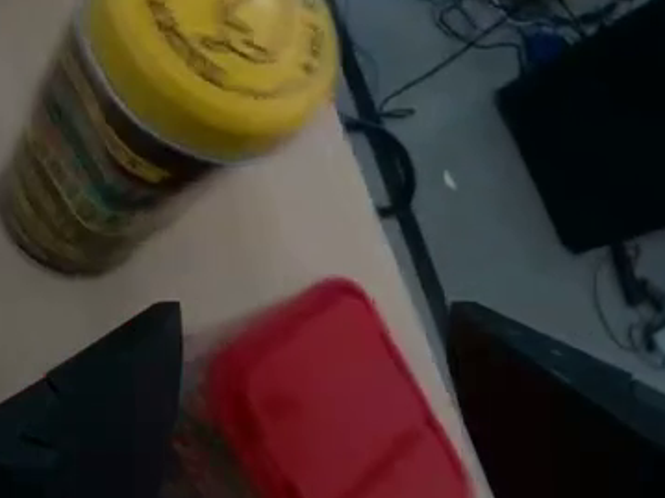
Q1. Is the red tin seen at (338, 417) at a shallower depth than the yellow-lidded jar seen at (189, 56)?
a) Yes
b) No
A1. b

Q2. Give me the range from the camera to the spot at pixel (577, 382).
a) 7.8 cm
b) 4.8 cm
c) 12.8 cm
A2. a

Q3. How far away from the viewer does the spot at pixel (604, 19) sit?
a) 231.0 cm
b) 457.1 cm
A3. a

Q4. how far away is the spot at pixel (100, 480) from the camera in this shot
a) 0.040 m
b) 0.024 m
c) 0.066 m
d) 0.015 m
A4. c

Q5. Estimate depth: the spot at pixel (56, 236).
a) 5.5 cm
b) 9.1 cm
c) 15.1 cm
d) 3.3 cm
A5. c

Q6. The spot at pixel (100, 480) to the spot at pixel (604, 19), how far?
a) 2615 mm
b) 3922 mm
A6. a

